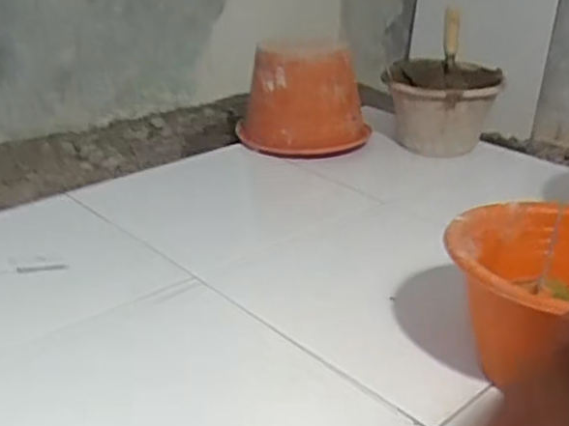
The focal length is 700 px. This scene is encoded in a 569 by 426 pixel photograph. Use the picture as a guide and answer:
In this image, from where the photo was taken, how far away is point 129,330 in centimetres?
100.8

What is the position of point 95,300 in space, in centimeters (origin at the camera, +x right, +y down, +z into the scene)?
(-26.2, 12.2, 98.7)

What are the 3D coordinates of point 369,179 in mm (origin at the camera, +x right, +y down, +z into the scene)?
(160, -64, 1322)

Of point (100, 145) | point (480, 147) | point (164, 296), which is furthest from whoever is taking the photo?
point (100, 145)

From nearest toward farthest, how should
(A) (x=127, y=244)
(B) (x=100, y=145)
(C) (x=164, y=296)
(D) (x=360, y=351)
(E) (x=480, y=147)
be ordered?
1. (C) (x=164, y=296)
2. (A) (x=127, y=244)
3. (D) (x=360, y=351)
4. (E) (x=480, y=147)
5. (B) (x=100, y=145)

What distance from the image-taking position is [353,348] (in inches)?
48.42

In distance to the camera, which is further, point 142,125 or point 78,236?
point 142,125

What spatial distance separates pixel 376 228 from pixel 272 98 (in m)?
0.318

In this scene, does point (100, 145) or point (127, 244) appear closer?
point (127, 244)

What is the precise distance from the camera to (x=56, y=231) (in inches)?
44.42

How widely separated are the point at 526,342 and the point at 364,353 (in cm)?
51.7

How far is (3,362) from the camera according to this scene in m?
0.983

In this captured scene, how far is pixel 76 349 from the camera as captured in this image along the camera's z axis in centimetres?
100.1

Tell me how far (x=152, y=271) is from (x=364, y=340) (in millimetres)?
415

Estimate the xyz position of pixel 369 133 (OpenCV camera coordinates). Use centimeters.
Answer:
(19.2, -18.0, 158.6)

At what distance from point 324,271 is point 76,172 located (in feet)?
2.227

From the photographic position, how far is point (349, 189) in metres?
1.270

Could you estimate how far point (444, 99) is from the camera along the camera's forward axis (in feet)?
4.563

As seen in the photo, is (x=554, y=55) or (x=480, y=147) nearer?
(x=480, y=147)

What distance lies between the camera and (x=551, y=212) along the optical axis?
2.774ft

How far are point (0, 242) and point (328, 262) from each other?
52.4 centimetres

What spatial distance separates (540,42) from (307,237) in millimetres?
1017

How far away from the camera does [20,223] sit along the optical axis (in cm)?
114.0
